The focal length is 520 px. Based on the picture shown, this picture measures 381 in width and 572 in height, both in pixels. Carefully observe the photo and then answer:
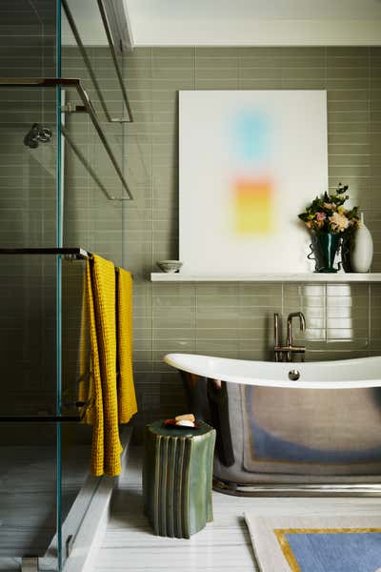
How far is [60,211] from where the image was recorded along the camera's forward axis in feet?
5.12

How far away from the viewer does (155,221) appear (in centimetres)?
354

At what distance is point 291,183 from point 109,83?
4.68 feet

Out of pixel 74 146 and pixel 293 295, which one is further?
pixel 293 295

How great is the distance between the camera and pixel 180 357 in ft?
9.87

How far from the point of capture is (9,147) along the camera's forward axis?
4.57 ft

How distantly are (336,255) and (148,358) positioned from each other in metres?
1.43

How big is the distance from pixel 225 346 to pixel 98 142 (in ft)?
5.60

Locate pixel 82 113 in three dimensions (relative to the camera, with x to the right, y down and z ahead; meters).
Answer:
(-0.39, -0.62, 1.87)

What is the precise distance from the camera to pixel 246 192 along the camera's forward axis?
11.5ft

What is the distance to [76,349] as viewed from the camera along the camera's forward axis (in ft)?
5.85

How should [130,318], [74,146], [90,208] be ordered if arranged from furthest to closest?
[130,318] → [90,208] → [74,146]

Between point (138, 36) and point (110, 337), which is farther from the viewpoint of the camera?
point (138, 36)

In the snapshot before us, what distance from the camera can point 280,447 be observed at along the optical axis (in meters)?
2.57

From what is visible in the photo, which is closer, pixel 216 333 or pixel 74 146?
pixel 74 146

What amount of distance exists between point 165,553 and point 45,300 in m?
1.18

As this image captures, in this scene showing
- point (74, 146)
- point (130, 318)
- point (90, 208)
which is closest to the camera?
point (74, 146)

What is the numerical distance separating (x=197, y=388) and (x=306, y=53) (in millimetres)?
2409

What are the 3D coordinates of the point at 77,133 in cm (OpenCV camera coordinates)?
(-39, -53, 181)

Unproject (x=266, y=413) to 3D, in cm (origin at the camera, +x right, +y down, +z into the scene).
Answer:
(37, 62, 256)

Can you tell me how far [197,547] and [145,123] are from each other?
8.59ft

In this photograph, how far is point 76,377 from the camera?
1779 mm

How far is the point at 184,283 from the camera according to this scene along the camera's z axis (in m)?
3.51
